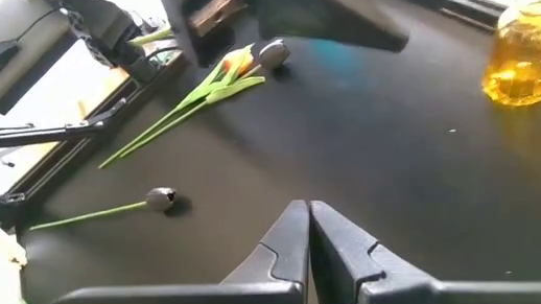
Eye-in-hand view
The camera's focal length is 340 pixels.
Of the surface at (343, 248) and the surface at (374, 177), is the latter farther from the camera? Yes.
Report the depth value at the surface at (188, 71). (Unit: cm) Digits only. 62.8
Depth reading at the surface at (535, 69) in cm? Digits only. 29.6
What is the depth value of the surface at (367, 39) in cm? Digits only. 16.9
